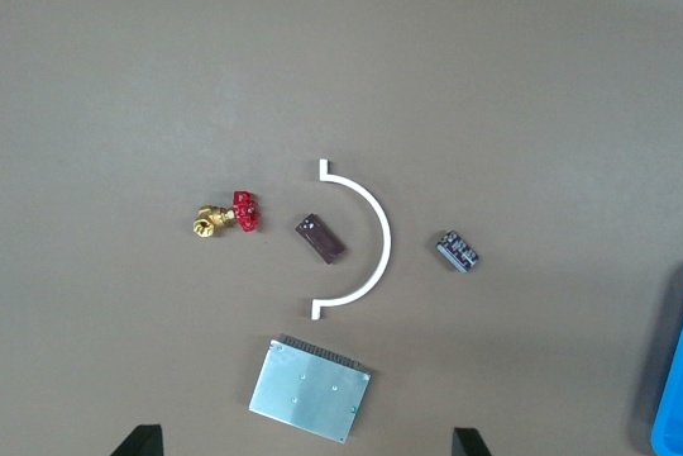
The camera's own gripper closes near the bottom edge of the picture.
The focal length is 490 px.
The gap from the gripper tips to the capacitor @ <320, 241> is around 44.7 centimetres.
